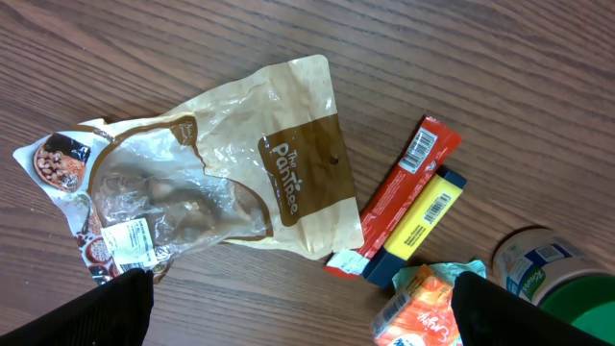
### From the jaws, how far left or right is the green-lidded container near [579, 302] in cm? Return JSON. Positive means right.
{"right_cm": 17.5}

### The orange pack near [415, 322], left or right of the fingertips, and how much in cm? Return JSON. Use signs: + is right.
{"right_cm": 8.8}

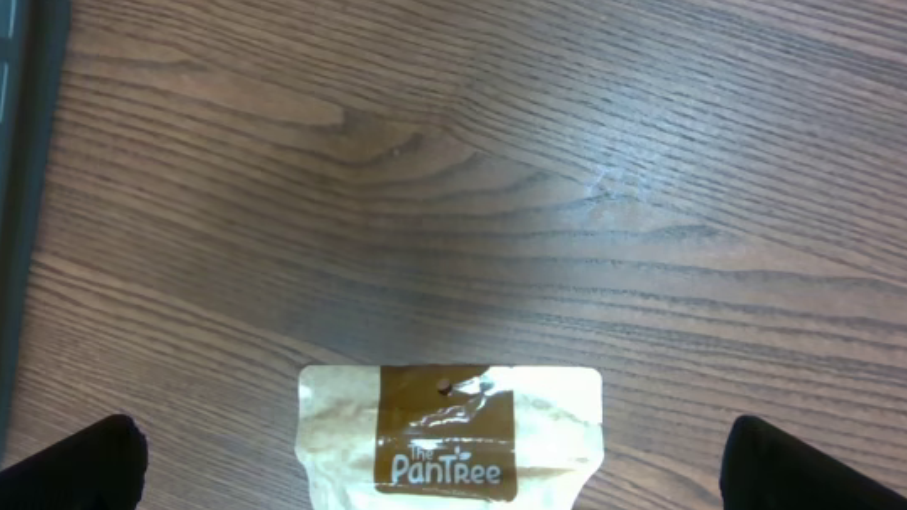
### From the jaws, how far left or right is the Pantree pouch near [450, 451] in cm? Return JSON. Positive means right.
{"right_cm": 1.3}

